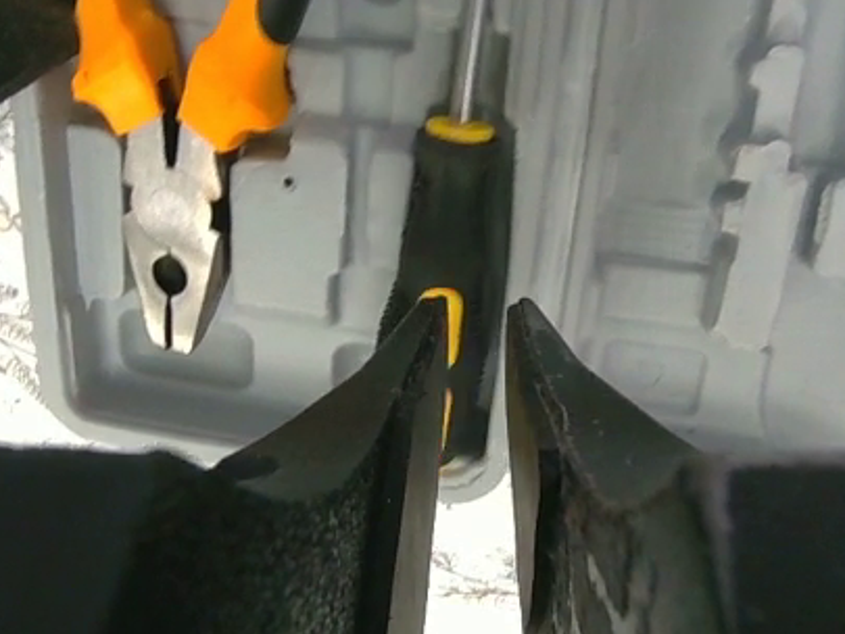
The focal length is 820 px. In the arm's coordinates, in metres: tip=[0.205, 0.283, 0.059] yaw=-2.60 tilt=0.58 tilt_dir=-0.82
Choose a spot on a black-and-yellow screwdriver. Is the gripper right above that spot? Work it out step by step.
Black-and-yellow screwdriver: at (460, 205)
Spot straight below the gripper: (498, 249)
Offset right in the image ≈ -0.009 m
Offset up in the image ≈ 0.011 m
Image right, in the arm's axes = (cos(yaw), sin(yaw)) = (cos(-2.60), sin(-2.60)) = (-0.857, -0.516)
Image up, in the arm's axes = (-sin(yaw), cos(yaw)) = (0.516, -0.857)
Move = offset right × image right + offset up × image up = -0.009 × (-0.857, -0.516) + 0.011 × (0.516, -0.857) = (0.013, -0.005) m
New position = tip + move = (0.205, 0.283) + (0.013, -0.005) = (0.218, 0.278) m
Distance to move = √(0.013² + (-0.005)²) = 0.014 m
Lined up (within 0.02 m)? 0.014 < 0.02, so yes
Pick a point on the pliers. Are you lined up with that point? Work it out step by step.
Pliers: at (182, 130)
Spot straight below the gripper: (498, 249)
Offset right in the image ≈ -0.071 m
Offset up in the image ≈ 0.026 m
Image right, in the arm's axes = (cos(yaw), sin(yaw)) = (cos(-2.60), sin(-2.60)) = (-0.857, -0.516)
Image up, in the arm's axes = (-sin(yaw), cos(yaw)) = (0.516, -0.857)
Move = offset right × image right + offset up × image up = -0.071 × (-0.857, -0.516) + 0.026 × (0.516, -0.857) = (0.074, 0.014) m
New position = tip + move = (0.205, 0.283) + (0.074, 0.014) = (0.279, 0.297) m
Distance to move = √(0.074² + 0.014²) = 0.075 m
Lined up (within 0.02 m)? 0.075 ≥ 0.02, so no
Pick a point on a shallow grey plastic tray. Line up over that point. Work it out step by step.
Shallow grey plastic tray: at (816, 7)
Spot straight below the gripper: (498, 249)
Offset right in the image ≈ 0.067 m
Offset up in the image ≈ 0.052 m
Image right, in the arm's axes = (cos(yaw), sin(yaw)) = (cos(-2.60), sin(-2.60)) = (-0.857, -0.516)
Image up, in the arm's axes = (-sin(yaw), cos(yaw)) = (0.516, -0.857)
Move = offset right × image right + offset up × image up = 0.067 × (-0.857, -0.516) + 0.052 × (0.516, -0.857) = (-0.031, -0.079) m
New position = tip + move = (0.205, 0.283) + (-0.031, -0.079) = (0.174, 0.204) m
Distance to move = √((-0.031)² + (-0.079)²) = 0.085 m
Lined up before moving (within 0.02 m)? 0.085 ≥ 0.02, so no
